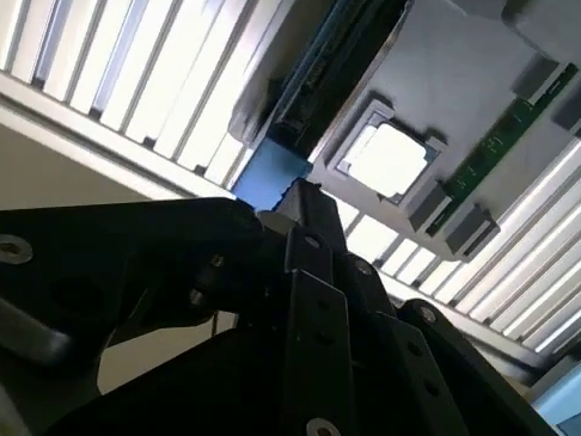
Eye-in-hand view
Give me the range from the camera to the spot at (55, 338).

Looks like 6.5 cm.

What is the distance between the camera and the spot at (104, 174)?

Maybe 35.5 cm.

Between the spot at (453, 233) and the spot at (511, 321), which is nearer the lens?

The spot at (453, 233), it seems.

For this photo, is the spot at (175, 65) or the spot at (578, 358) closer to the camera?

The spot at (175, 65), it seems.

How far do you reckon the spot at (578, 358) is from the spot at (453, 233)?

It comes to 17.2 cm.

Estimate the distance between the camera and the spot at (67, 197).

Close to 36.8 cm.

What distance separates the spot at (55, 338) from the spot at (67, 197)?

approx 33.5 cm

